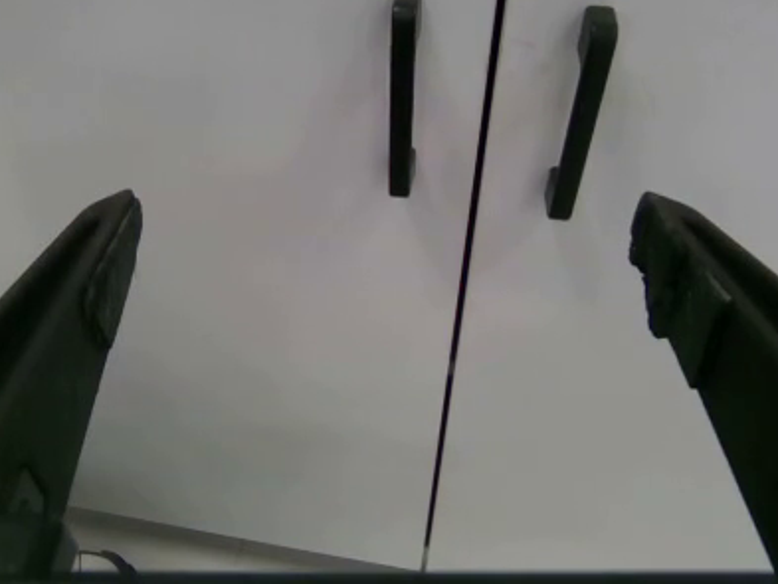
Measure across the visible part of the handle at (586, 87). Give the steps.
Actual size ≈ 10.9 cm
Endpoints: (558, 218), (604, 7)
Apparent size = √((604 − 558)² + (218 − 7)²) = 216 px
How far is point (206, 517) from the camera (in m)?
0.705
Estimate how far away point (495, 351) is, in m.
0.456
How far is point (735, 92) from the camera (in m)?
0.303
